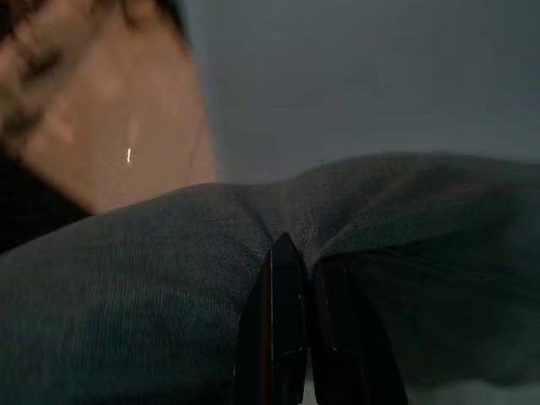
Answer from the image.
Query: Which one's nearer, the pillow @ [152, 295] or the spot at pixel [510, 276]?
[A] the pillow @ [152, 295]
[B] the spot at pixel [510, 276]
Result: A
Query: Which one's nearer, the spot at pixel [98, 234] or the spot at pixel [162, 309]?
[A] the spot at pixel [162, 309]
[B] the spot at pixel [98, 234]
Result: A
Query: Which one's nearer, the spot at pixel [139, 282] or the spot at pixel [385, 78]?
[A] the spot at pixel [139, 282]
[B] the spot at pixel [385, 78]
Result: A
